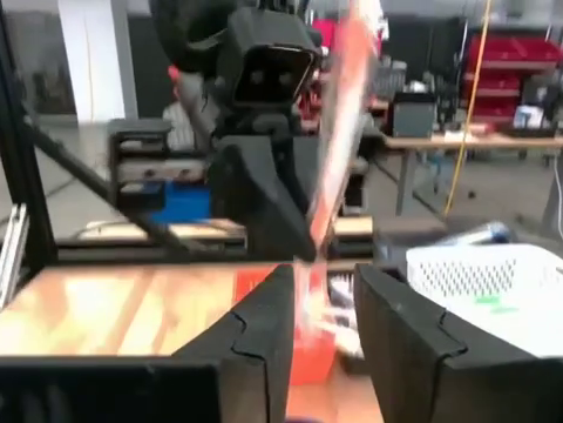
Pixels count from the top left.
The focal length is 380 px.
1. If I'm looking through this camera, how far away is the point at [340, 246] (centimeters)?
65.6 cm
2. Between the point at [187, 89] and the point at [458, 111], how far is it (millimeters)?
2840 mm
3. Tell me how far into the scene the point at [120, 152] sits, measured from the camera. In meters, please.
0.199 m
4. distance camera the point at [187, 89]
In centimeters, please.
27.8 cm
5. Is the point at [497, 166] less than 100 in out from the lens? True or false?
False
